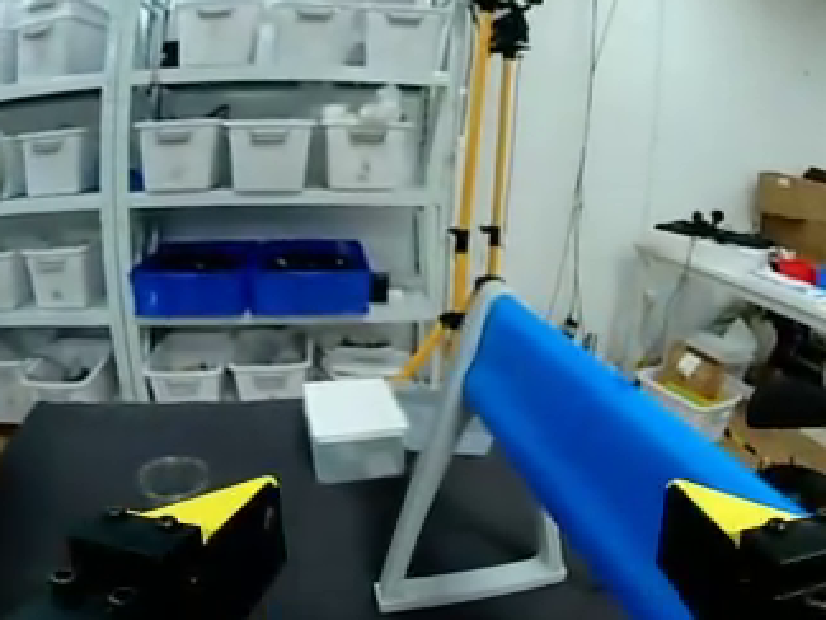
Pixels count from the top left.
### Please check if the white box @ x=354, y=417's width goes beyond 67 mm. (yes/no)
yes

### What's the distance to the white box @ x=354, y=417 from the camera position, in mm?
Depth: 569 mm.

